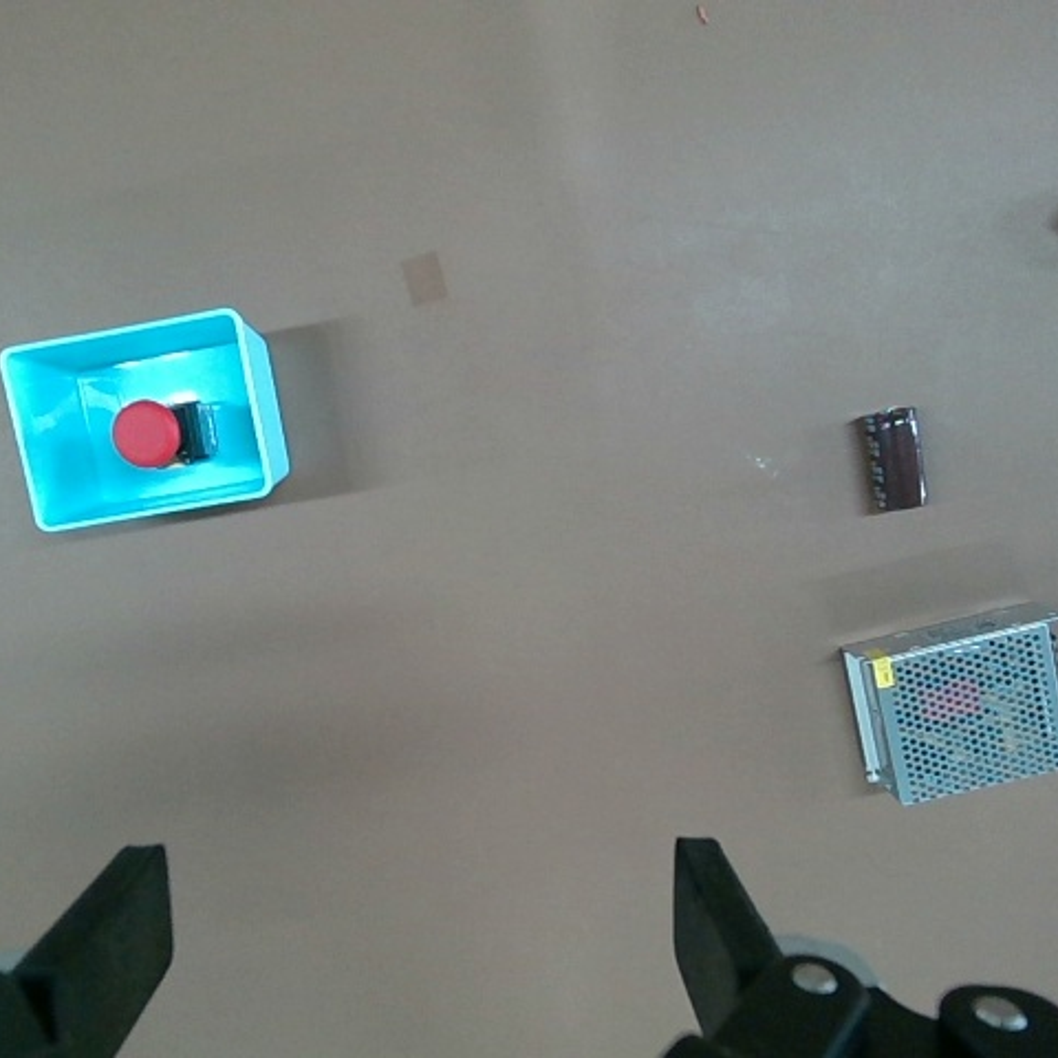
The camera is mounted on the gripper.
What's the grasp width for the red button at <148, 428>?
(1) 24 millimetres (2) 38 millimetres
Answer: 2
